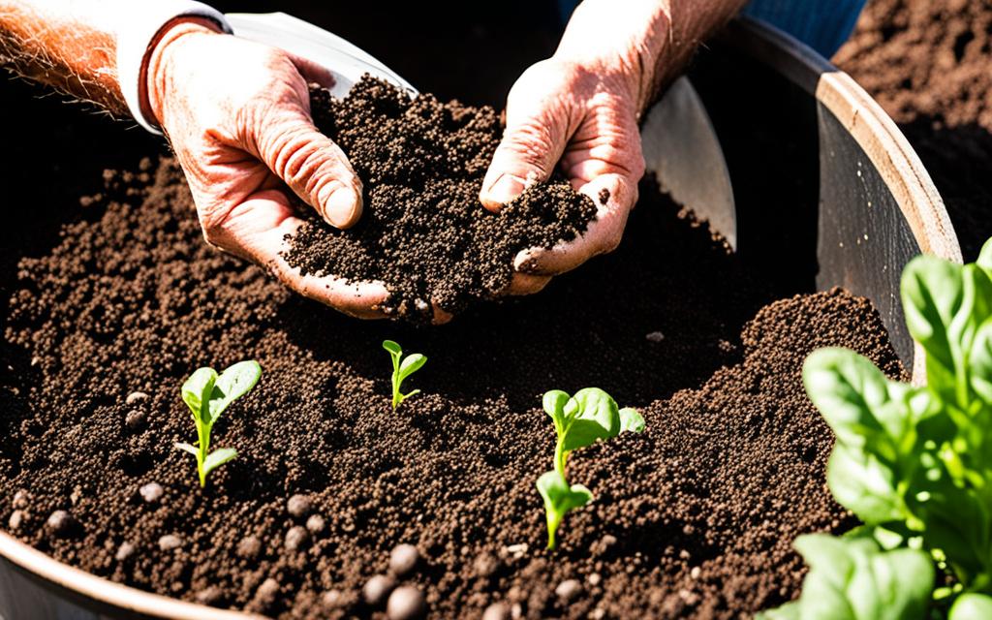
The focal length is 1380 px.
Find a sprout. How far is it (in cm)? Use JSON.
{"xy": [575, 436], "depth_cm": 68.2}
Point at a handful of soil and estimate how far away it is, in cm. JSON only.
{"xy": [428, 203], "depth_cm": 77.3}
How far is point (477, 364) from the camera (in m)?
0.783
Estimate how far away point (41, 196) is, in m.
0.904
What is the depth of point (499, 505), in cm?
69.8
